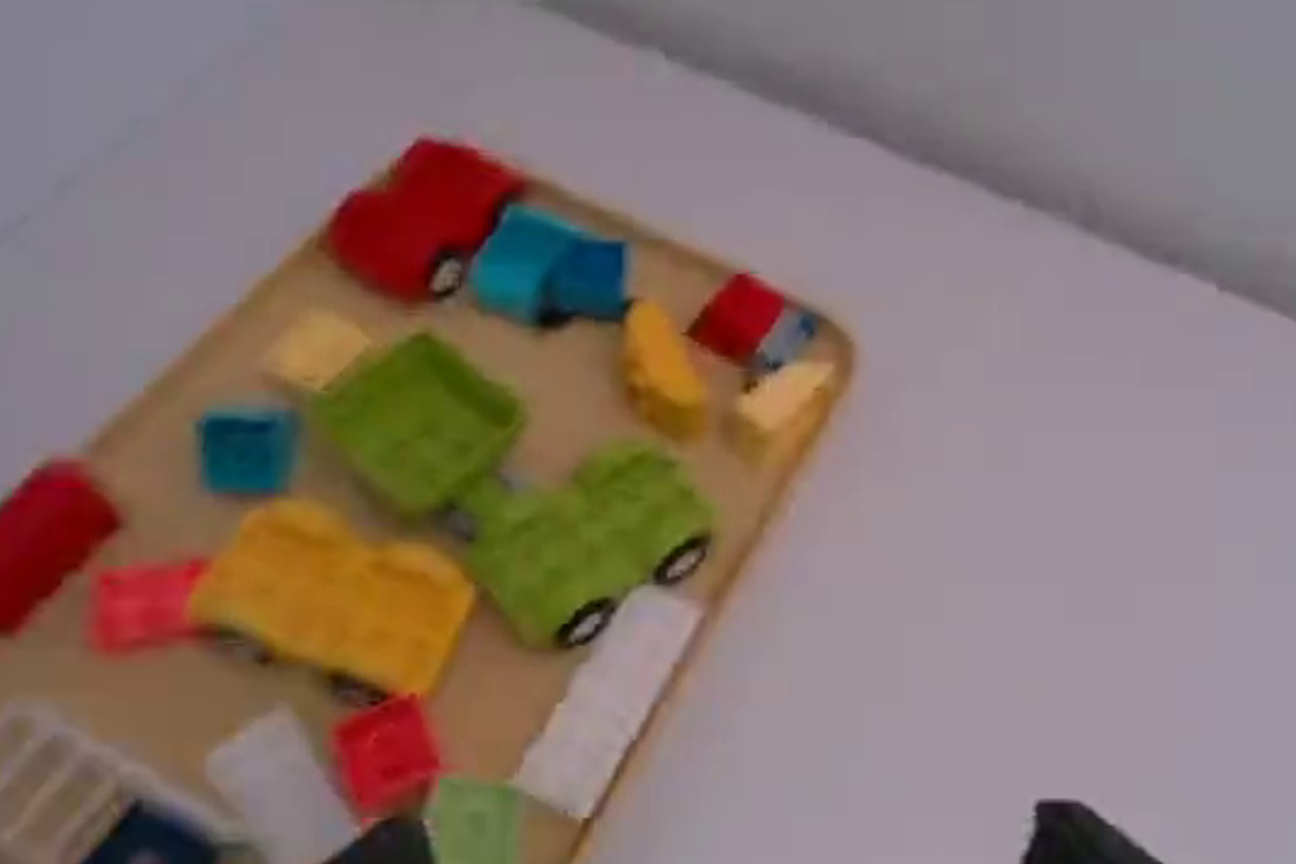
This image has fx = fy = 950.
### How far does the orange-yellow curved block at x=661, y=374 sit from the pale yellow block at x=319, y=355?
151 millimetres

### I'm about to grab the orange-yellow curved block at x=661, y=374. How wide is it?
31 millimetres

### Give me the longest visible dimension of the orange-yellow curved block at x=661, y=374.
66 millimetres

### Guess how far the pale yellow block at x=319, y=355 is from the lens.
416 millimetres

